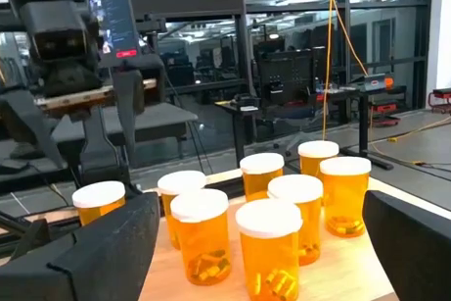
> The white cap seen at (267, 217): offset from the fingertips, in the hand frame?
The move is 0.011 m to the right, 0.067 m down and 0.096 m forward.
